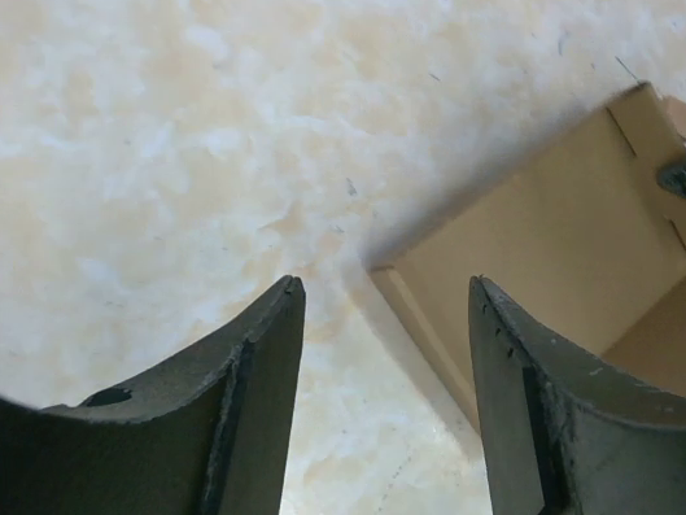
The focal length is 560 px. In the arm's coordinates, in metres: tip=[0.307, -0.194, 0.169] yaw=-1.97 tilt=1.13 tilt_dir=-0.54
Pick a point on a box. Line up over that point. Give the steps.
Box: pixel (617, 263)
Going straight down, the gripper lands at: (298, 324)
Offset right in the image ≈ 0.201 m
Offset up in the image ≈ 0.043 m
Image right, in the arm's axes = (cos(yaw), sin(yaw)) = (cos(-1.97), sin(-1.97)) = (-0.389, -0.921)
Image up, in the arm's axes = (-sin(yaw), cos(yaw)) = (0.921, -0.389)
Move = offset right × image right + offset up × image up = 0.201 × (-0.389, -0.921) + 0.043 × (0.921, -0.389) = (-0.039, -0.202) m
Target = tip + move = (0.307, -0.194) + (-0.039, -0.202) = (0.268, -0.396) m
Length of the move = √((-0.039)² + (-0.202)²) = 0.206 m
Lined up to begin with (within 0.02 m)? 0.206 ≥ 0.02, so no
